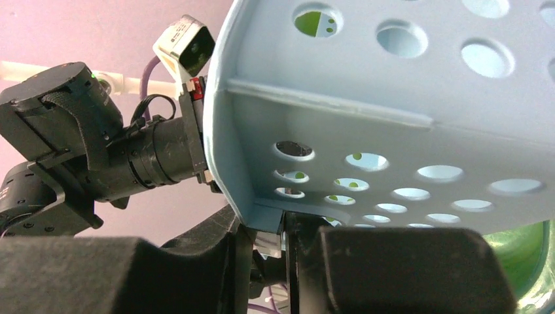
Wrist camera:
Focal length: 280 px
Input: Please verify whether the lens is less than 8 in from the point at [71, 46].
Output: No
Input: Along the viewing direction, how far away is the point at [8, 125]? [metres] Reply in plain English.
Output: Looking through the camera, the point at [8, 125] is about 0.197 m away.
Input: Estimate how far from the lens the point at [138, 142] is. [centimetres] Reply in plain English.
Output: The point at [138, 142] is at a depth of 24.1 cm.
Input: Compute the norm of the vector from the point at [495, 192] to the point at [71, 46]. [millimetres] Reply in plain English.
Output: The point at [71, 46] lies at a distance from the point at [495, 192] of about 626 mm.
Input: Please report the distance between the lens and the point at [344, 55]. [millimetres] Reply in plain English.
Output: The depth of the point at [344, 55] is 59 mm.
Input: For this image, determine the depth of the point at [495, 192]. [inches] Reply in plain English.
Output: Along the camera's viewing axis, the point at [495, 192] is 3.2 in out.
